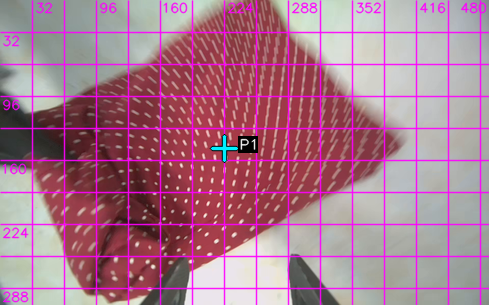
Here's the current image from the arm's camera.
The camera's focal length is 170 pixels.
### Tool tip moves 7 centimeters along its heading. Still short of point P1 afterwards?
Yes.

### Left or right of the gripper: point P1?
My answer: left.

